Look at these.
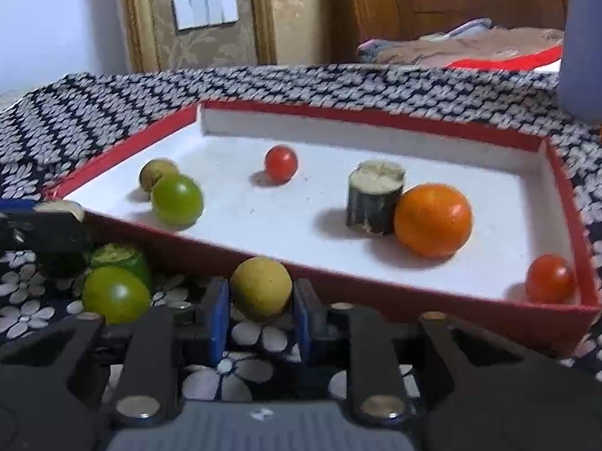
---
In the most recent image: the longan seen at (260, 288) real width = 0.023 meters
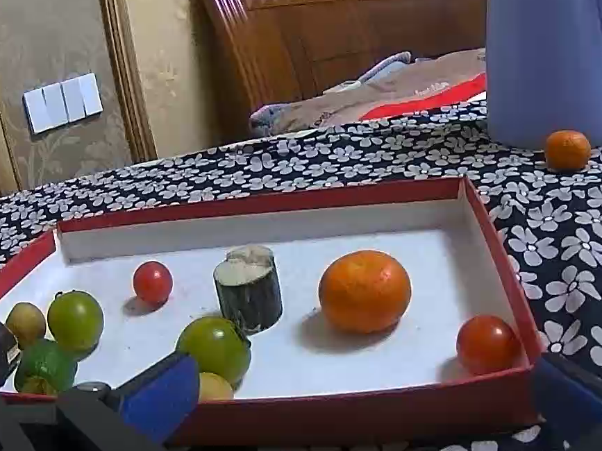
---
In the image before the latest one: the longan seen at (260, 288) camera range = 0.136 meters
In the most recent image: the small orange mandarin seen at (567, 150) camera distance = 0.435 meters
